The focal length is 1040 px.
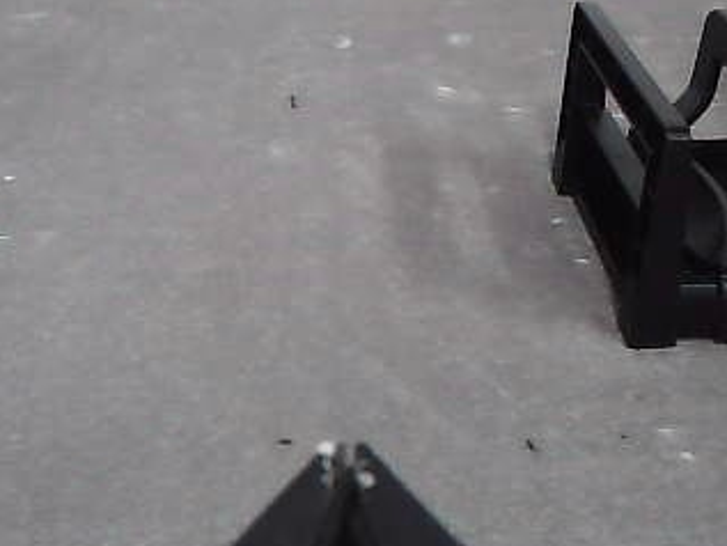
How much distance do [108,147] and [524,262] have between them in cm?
19.8

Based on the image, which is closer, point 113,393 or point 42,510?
point 42,510

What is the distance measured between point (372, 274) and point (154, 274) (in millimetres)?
80

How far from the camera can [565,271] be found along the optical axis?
38.8 cm

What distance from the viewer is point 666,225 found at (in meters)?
0.327

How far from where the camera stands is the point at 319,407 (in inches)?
12.65

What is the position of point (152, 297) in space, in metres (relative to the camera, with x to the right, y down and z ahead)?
(-0.075, 0.009, 0.369)

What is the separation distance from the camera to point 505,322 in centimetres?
36.0

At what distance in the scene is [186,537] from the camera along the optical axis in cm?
27.6

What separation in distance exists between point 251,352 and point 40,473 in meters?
0.080

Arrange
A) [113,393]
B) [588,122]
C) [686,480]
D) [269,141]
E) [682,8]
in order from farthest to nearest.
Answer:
[682,8]
[269,141]
[588,122]
[113,393]
[686,480]

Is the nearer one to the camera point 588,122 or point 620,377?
point 620,377

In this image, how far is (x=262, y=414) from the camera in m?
0.318

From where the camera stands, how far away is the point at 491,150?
1.540ft

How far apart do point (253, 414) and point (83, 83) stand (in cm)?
27.4

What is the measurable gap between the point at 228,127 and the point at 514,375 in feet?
0.701

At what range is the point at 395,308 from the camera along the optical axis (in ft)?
1.201

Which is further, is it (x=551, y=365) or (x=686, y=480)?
(x=551, y=365)

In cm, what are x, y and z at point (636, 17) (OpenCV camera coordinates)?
(16.0, -15.0, 61.6)

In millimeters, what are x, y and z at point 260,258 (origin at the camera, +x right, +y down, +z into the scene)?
(-39, -6, 392)

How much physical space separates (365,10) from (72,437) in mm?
387

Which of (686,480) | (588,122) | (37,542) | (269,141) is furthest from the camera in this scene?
(269,141)

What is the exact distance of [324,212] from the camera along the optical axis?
42.1cm
